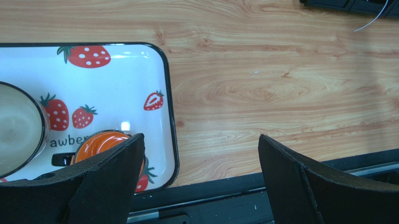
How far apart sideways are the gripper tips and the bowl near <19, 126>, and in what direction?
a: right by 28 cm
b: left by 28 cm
b
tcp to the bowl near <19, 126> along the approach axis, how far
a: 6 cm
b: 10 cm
b
